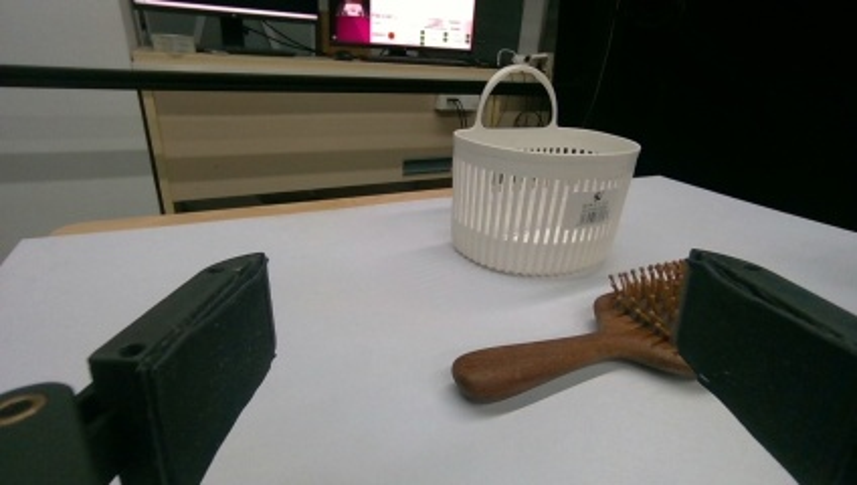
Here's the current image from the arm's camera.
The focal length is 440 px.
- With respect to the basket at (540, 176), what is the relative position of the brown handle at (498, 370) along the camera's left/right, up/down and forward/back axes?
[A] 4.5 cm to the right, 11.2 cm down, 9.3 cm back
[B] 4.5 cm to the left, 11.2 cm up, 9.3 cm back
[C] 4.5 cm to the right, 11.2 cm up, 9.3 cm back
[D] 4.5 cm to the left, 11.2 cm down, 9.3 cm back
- D
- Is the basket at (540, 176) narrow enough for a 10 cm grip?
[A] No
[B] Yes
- A
